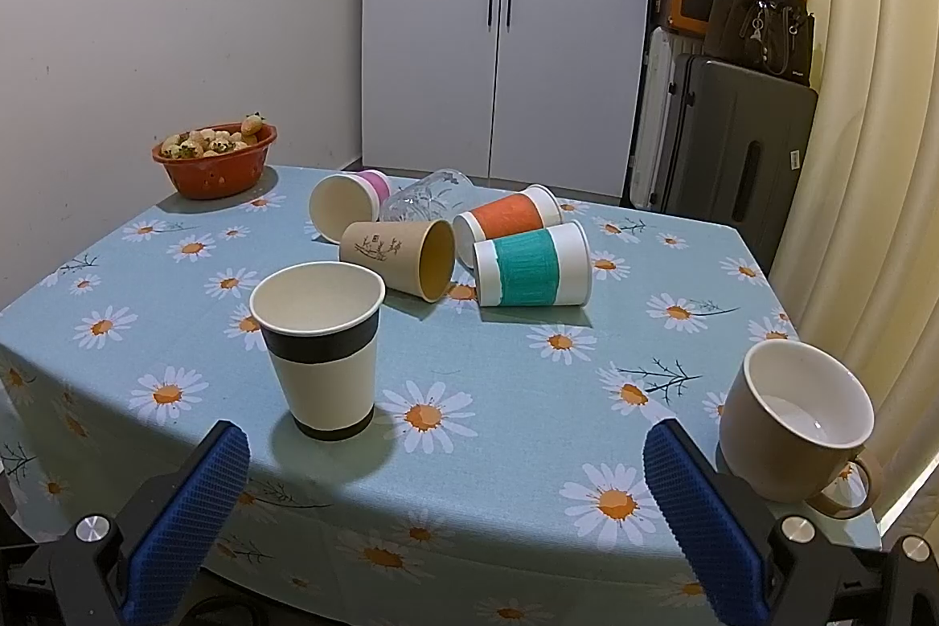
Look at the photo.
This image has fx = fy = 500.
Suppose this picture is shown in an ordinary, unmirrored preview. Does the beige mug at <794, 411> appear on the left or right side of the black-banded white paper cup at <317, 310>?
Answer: Right
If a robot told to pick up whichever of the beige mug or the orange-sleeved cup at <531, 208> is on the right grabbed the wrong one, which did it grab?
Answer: The orange-sleeved cup
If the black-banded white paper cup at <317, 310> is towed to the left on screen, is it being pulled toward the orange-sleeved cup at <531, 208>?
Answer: No
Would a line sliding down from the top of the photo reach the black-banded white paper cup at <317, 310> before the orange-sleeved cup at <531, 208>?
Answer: No
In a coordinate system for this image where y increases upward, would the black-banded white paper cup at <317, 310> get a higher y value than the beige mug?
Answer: Yes
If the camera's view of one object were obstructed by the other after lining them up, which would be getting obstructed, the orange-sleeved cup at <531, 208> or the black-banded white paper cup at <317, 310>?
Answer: The orange-sleeved cup
